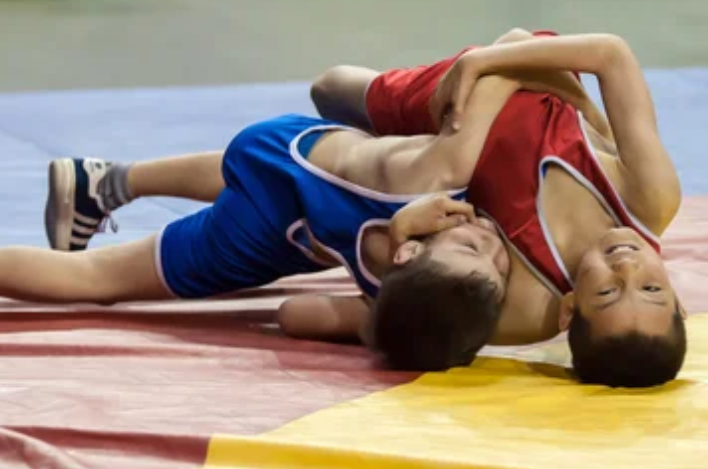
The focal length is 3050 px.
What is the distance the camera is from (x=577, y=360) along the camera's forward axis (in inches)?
189

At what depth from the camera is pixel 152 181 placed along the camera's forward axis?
20.3 ft

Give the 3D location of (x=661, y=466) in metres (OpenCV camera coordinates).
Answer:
(0.41, 0.31, 4.10)

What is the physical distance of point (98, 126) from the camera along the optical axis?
347 inches

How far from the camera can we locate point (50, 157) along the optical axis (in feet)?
26.3

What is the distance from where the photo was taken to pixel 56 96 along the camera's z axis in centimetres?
961

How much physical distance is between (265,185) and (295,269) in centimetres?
23

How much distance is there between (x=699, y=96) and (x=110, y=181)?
381 centimetres

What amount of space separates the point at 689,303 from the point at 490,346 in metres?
0.64

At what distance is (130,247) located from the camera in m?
5.75

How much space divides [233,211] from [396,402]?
954 millimetres

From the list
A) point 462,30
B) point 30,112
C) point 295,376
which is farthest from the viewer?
point 462,30

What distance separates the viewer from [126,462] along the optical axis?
13.8ft

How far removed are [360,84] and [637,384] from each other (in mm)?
1458

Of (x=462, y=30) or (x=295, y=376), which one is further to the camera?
(x=462, y=30)

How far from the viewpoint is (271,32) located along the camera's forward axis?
11905 mm

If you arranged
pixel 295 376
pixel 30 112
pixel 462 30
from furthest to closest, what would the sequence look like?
pixel 462 30
pixel 30 112
pixel 295 376

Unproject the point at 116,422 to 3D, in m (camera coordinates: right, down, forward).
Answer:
(-0.35, 0.27, 4.44)

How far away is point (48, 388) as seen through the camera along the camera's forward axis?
4740mm

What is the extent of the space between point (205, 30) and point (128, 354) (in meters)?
6.94

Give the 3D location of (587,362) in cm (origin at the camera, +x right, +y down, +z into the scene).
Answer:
(36, 20, 475)

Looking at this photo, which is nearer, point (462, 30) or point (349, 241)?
point (349, 241)
